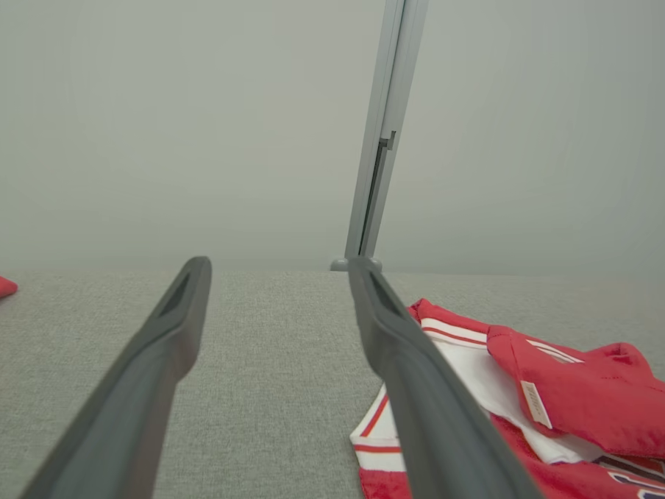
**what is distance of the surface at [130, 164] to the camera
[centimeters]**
about 58.3 cm

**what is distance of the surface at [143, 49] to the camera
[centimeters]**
about 51.7 cm

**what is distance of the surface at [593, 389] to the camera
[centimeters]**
about 23.7 cm

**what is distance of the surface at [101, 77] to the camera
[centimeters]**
about 51.9 cm

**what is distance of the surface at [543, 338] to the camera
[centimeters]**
about 36.0 cm

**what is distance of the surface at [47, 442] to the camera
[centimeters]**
about 19.2 cm

